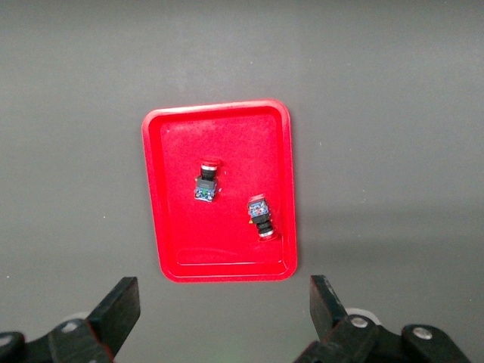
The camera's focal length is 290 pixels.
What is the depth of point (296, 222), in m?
0.558
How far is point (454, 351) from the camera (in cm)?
8.9
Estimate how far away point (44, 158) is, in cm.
58.3
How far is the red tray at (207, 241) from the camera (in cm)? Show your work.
Real span ~ 33.0 cm
Edge pixels: (214, 105), (231, 281)
Apparent span = sqrt((231 - 214)**2 + (281 - 105)**2) = 177 px
Distance = focal length * real span / apparent span = 290 * 33.0 / 177 = 54.1 cm
